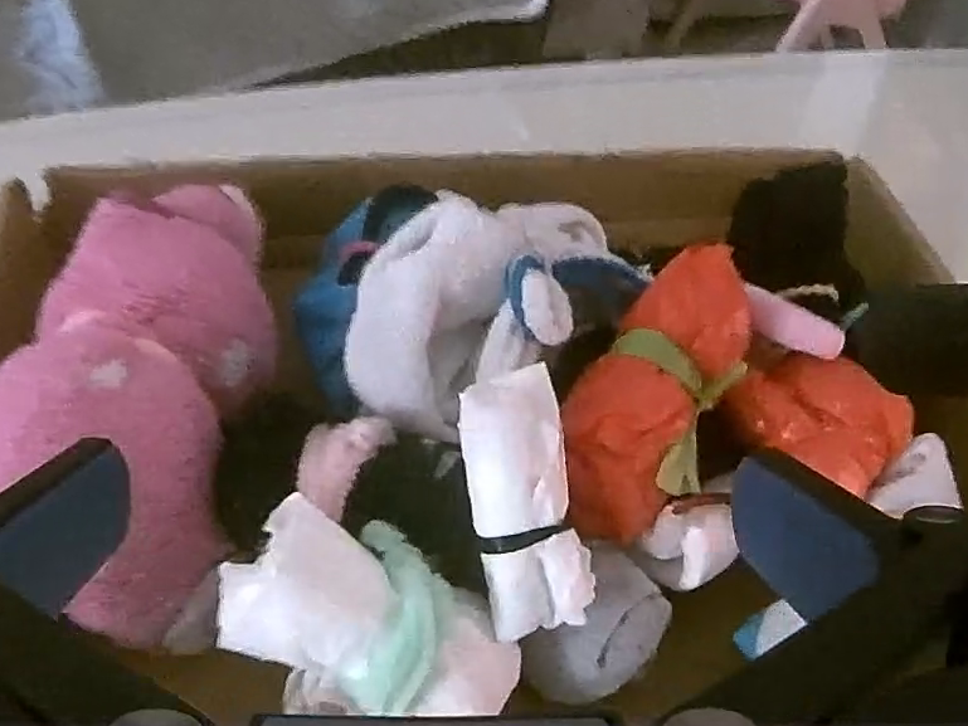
Would cropping away the left half of this picture keep the part of the cardboard box located at <896, 240> in view?
Answer:
yes
Would it be wrong to say the part of the cardboard box located at <896, 240> is in the left half of the picture?
Answer:
yes
